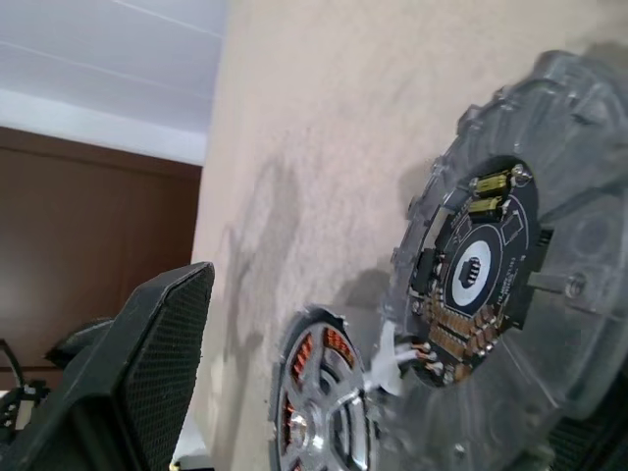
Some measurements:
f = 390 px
- Camera distance of the spot at pixel 498,296? Use centimeters. Format: JSON
- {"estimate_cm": 8.3}
- The spot at pixel 540,62 — depth? Use centimeters. Format: JSON
- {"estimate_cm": 8.3}
- Are the camera and the spot at pixel 269,278 more than 10 centimetres apart? Format: JSON
- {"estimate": true}
- Depth to the spot at pixel 373,88, please. Use centimeters. Format: JSON
- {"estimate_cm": 18.2}
- Camera-to-spot at pixel 468,344 range? Use centimeters. Format: JSON
- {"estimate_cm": 8.8}
- Please compare the spot at pixel 291,387 and the spot at pixel 438,214 and say which is nearer to the camera. Format: JSON
- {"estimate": "spot at pixel 438,214"}
